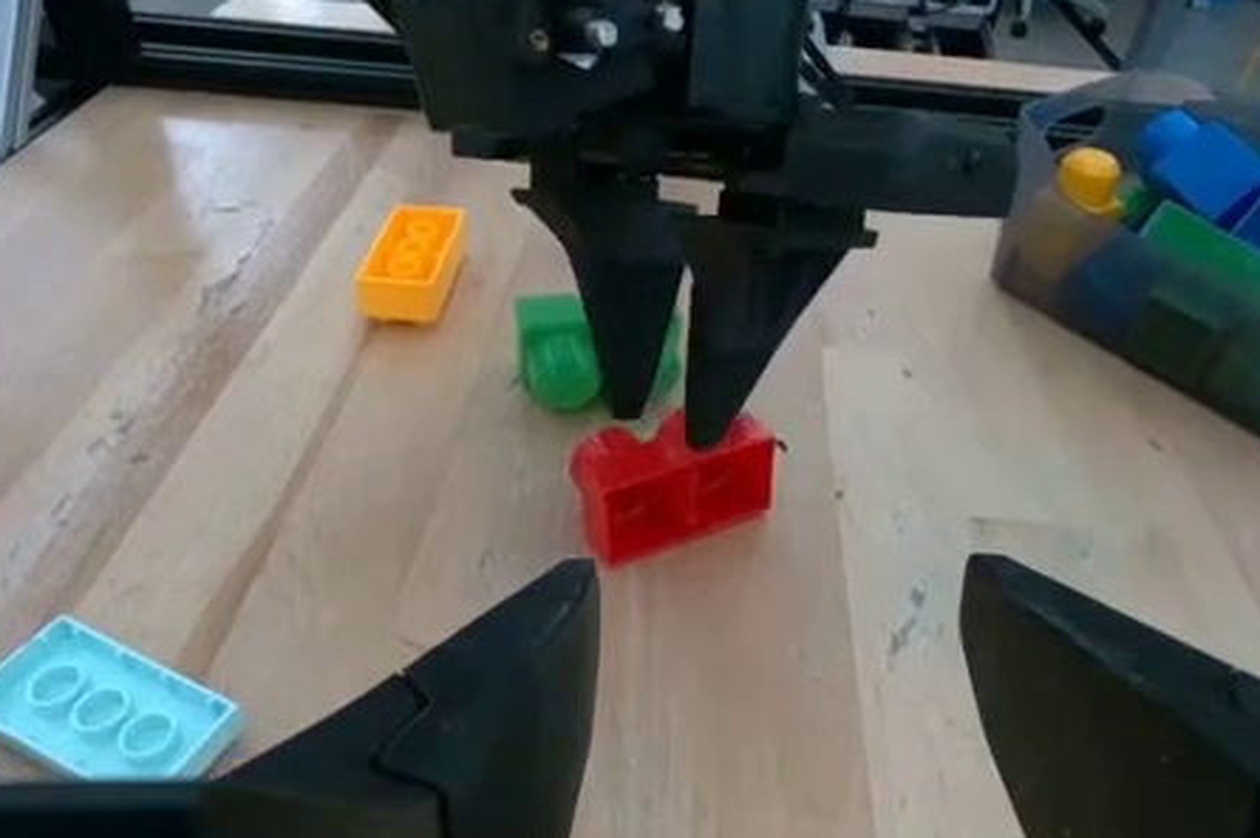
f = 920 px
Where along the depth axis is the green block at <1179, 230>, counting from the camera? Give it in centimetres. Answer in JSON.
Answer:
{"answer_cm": 38.1}
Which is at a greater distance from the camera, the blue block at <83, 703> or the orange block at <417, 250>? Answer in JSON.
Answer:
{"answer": "orange block"}
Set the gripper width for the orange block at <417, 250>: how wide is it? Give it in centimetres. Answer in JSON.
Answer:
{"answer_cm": 3.8}
